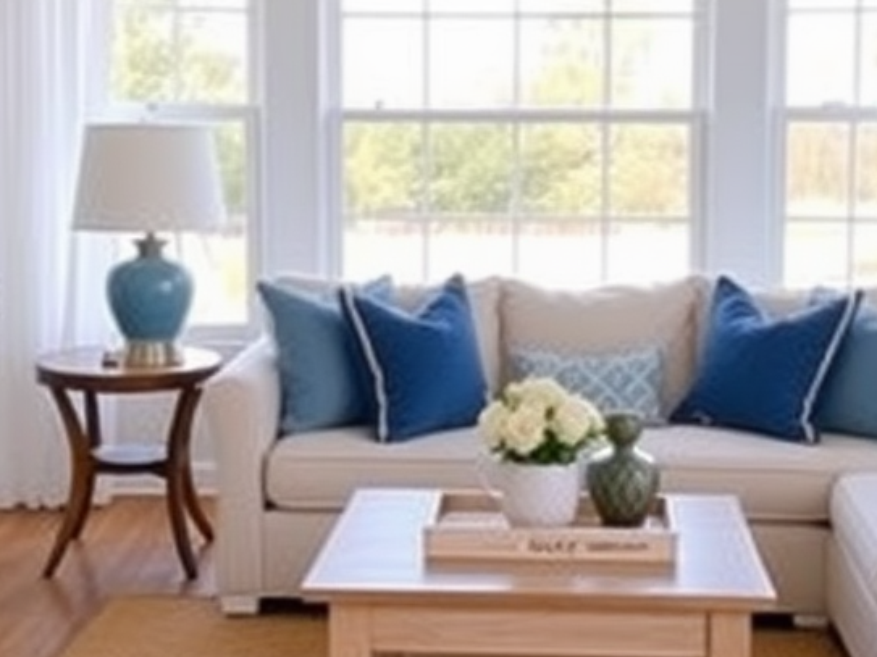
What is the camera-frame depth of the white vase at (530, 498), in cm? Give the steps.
Opposite edges: (488, 474), (584, 474)
True size parallel to the image plane ≈ 20.8 cm
Size in the image = 584 - 488 = 96 px
Focal length ≈ 1710 px
Distance = focal length * true size / size in the image = 1710 * 20.8 / 96 = 370.5 cm
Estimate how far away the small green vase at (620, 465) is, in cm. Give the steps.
Opposite edges: (623, 413), (623, 529)
True size parallel to the image plane ≈ 25.5 cm
Size in the image = 529 - 413 = 116 px
Distance = focal length * true size / size in the image = 1710 * 25.5 / 116 = 375.9 cm
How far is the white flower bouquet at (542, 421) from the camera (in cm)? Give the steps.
Opposite edges: (478, 424), (605, 424)
True size parallel to the image plane ≈ 27.4 cm
Size in the image = 605 - 478 = 127 px
Distance = focal length * true size / size in the image = 1710 * 27.4 / 127 = 368.9 cm
